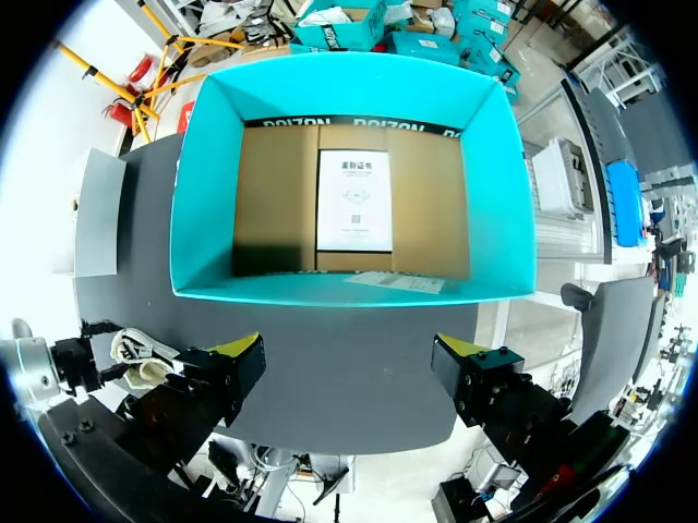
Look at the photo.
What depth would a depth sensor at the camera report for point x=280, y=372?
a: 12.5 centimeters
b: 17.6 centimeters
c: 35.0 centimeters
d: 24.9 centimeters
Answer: c
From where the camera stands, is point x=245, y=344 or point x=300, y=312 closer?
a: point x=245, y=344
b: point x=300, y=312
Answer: a
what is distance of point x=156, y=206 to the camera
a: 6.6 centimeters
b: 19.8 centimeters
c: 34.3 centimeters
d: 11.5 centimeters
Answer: c
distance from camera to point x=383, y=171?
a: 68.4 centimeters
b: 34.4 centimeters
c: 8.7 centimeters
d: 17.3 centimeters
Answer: b
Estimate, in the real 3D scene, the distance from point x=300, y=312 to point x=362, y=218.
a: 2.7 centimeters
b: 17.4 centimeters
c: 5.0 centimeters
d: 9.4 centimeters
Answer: b
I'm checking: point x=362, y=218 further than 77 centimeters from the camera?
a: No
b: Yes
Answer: a
